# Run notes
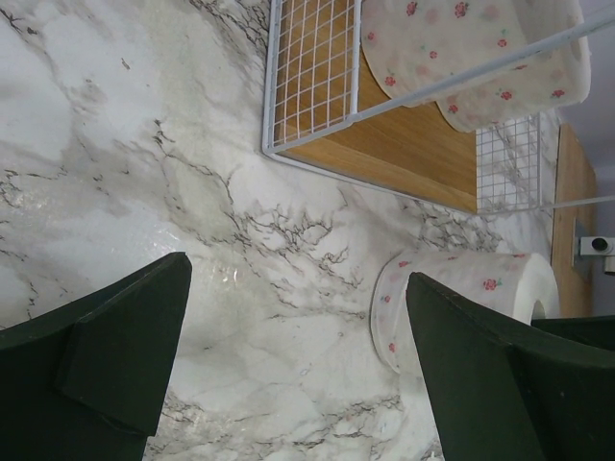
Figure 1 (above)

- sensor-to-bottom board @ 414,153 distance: 36 centimetres
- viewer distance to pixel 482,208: 48 centimetres
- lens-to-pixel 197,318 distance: 22 centimetres
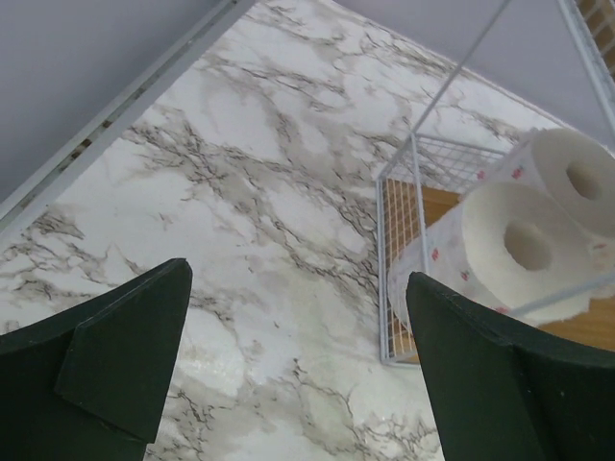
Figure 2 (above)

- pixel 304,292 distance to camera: 34 centimetres
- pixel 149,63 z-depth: 45 centimetres
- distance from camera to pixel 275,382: 30 centimetres
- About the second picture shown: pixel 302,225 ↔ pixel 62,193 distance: 22 centimetres
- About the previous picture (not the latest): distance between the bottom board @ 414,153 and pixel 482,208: 18 centimetres
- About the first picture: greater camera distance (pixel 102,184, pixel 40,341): pixel 102,184
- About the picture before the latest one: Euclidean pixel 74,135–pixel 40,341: 15 centimetres
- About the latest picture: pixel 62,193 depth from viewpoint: 33 centimetres
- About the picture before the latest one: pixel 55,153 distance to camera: 18 centimetres
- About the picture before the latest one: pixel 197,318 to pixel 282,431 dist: 10 centimetres
